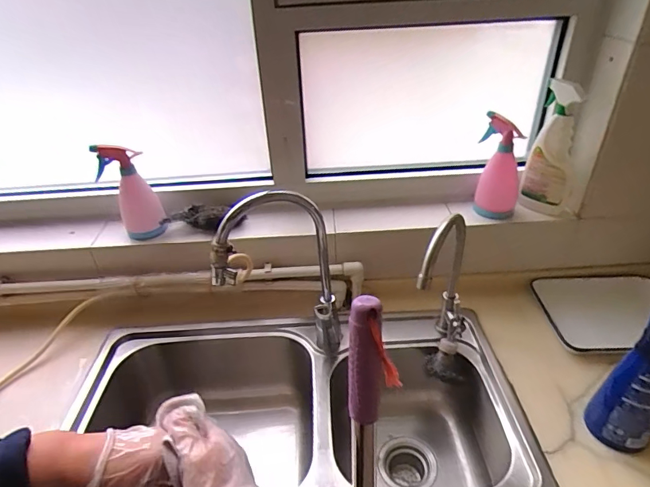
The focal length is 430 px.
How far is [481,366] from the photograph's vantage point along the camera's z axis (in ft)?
2.628

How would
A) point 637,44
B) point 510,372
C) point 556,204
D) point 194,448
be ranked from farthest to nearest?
point 556,204 > point 510,372 > point 637,44 > point 194,448

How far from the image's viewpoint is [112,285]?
0.892 meters

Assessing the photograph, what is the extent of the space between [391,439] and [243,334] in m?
0.367

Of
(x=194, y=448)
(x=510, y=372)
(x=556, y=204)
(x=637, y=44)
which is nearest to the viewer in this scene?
(x=194, y=448)

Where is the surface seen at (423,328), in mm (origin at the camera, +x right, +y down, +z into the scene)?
(201, 173, 878)

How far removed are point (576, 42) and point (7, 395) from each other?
1.208m

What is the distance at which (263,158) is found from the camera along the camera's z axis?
161.6 cm

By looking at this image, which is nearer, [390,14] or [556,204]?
[390,14]

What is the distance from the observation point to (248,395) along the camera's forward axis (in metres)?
0.935

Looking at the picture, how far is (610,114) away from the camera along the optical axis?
2.507 feet

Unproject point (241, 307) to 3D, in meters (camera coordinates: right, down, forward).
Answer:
(-0.178, 0.137, 0.919)

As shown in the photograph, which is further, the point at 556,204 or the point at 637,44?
the point at 556,204

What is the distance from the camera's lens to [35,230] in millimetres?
906

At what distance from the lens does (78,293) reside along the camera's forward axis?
2.929ft

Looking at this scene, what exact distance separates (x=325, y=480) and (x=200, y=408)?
0.918ft

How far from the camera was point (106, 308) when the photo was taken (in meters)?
0.905

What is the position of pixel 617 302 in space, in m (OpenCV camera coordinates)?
(0.580, 0.116, 0.855)

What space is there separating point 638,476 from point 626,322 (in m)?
0.293

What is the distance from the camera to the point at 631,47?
697 millimetres

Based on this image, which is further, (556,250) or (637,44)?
(556,250)

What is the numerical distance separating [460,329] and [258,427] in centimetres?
48.0

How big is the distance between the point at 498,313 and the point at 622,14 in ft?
1.892
